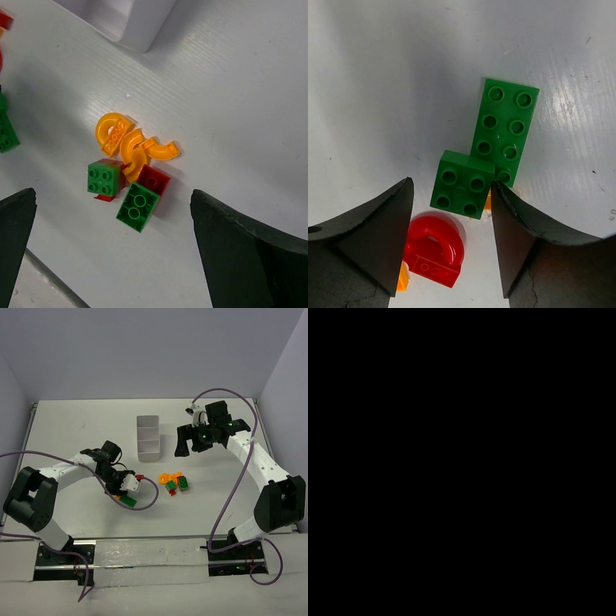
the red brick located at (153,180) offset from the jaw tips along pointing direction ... 3.6 in
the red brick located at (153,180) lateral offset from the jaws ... Right by 1.5 in
